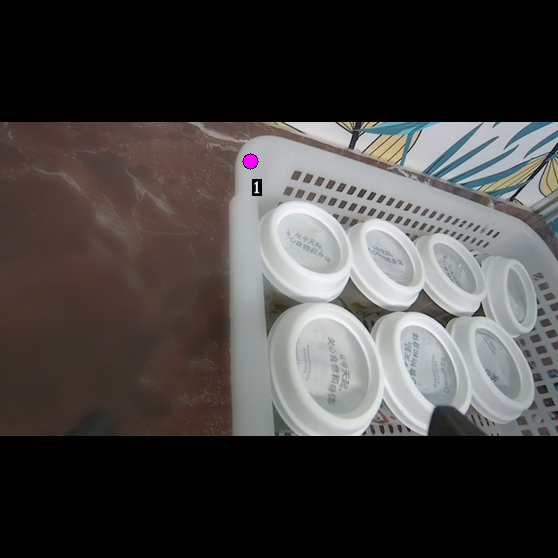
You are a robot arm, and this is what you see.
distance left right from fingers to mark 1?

left: 0.5 in

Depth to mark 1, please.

about 8.2 in

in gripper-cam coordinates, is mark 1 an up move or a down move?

up

